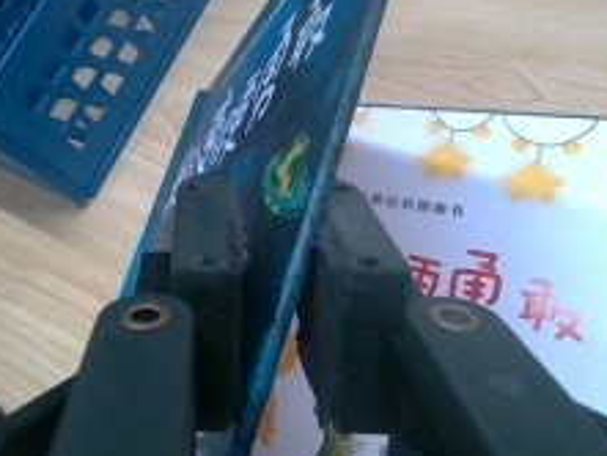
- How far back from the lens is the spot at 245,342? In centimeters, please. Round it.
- It's 9 cm away.
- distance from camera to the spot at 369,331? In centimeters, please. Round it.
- I'd say 8 cm.
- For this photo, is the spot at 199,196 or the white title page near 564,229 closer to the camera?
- Closer: the spot at 199,196
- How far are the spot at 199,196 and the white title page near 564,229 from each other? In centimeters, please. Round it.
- My estimate is 17 cm.
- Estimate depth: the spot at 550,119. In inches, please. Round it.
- Approximately 10 in.
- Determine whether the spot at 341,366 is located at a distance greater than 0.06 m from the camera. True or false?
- true
